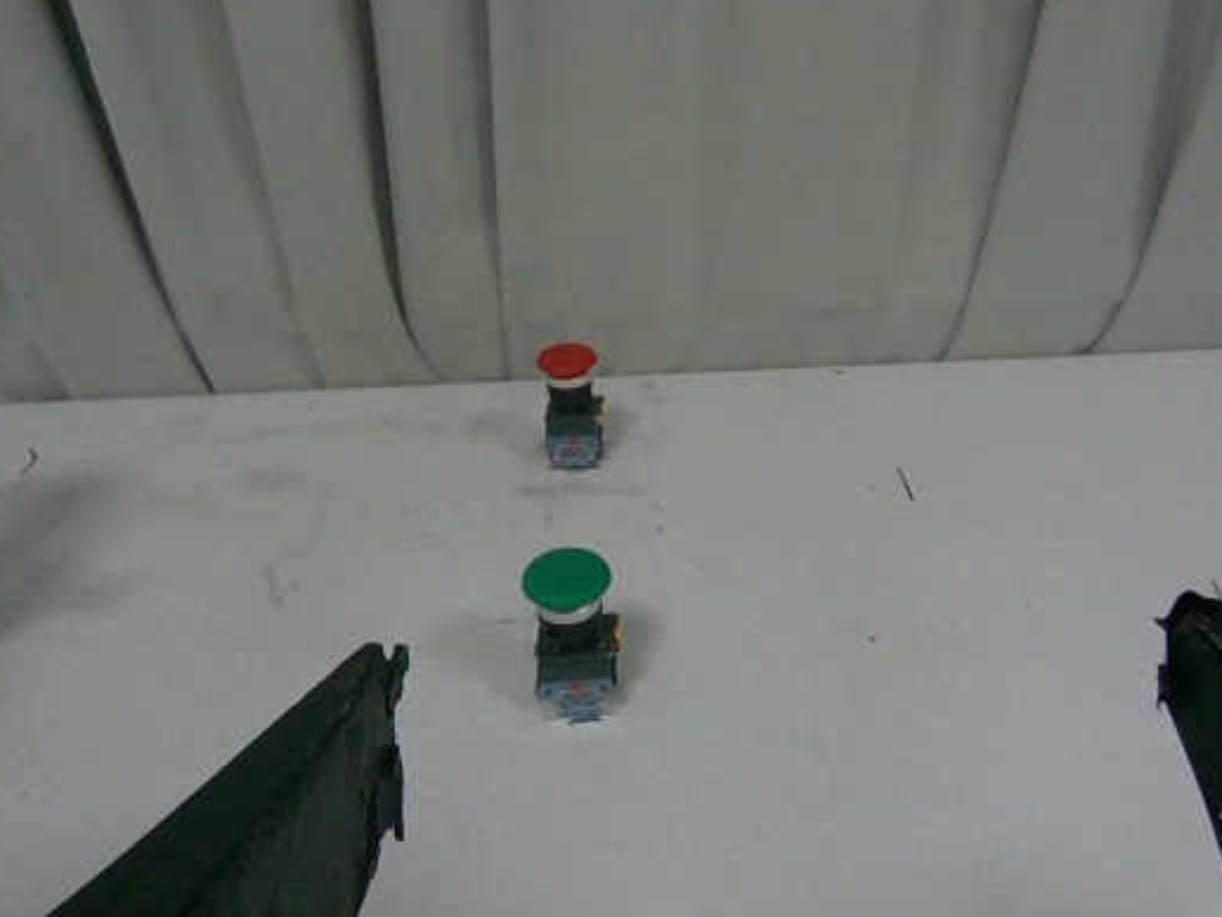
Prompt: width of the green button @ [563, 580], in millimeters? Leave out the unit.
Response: 38

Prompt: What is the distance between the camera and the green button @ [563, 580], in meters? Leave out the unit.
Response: 0.412

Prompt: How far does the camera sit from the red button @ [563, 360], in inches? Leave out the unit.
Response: 23.1

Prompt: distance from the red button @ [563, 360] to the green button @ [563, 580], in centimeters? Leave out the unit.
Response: 20.7

